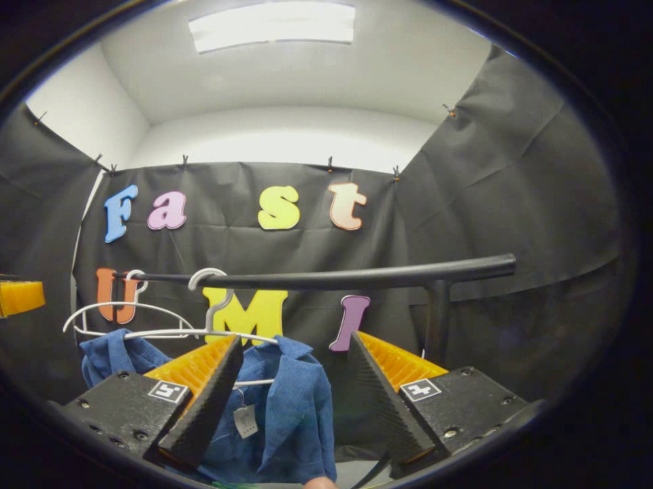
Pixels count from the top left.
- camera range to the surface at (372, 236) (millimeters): 976
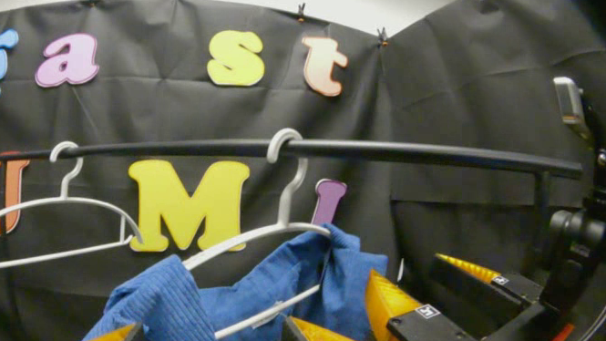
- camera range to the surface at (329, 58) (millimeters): 911
